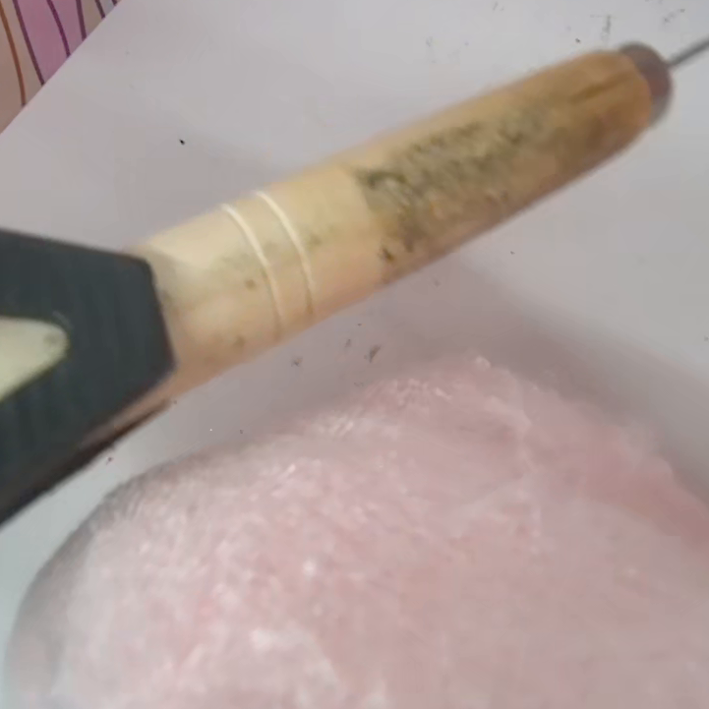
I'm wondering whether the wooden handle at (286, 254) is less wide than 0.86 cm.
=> no
